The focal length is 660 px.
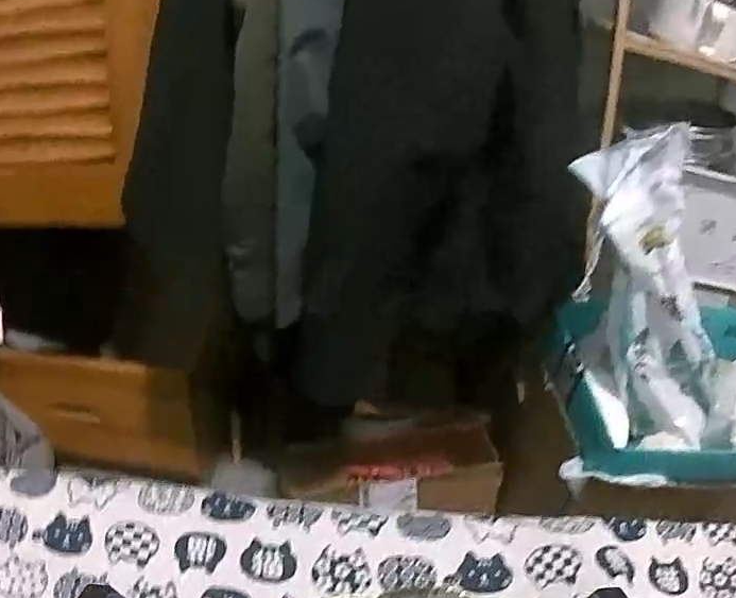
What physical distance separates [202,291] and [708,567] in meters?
0.538

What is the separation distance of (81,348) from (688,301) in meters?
0.819

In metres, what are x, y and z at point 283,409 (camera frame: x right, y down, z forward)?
(-0.116, 0.149, 0.875)

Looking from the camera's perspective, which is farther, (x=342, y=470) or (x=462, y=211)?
(x=342, y=470)

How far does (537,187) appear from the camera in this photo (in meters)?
0.637

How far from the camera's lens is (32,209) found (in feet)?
2.356

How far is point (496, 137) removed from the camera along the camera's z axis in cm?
63.4

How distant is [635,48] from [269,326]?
57.0cm

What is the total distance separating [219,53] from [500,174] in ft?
0.981

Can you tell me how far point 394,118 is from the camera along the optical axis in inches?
21.44

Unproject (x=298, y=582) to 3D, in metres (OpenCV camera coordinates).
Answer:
(-0.047, 0.189, 0.407)

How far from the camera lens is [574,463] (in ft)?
1.993

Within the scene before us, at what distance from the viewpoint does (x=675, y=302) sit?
1.982ft

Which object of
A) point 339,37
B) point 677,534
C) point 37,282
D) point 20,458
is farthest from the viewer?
point 37,282

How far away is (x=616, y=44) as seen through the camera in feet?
2.406

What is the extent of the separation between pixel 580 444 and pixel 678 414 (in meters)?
0.122

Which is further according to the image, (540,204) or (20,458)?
(20,458)

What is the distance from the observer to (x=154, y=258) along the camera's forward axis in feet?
2.123

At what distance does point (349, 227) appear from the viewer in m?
0.579

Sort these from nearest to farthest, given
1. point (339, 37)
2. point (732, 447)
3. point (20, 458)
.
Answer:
1. point (339, 37)
2. point (732, 447)
3. point (20, 458)

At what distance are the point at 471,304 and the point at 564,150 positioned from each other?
0.197m

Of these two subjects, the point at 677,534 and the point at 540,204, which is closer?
the point at 677,534

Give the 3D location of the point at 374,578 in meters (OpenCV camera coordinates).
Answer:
(0.005, 0.190, 0.418)
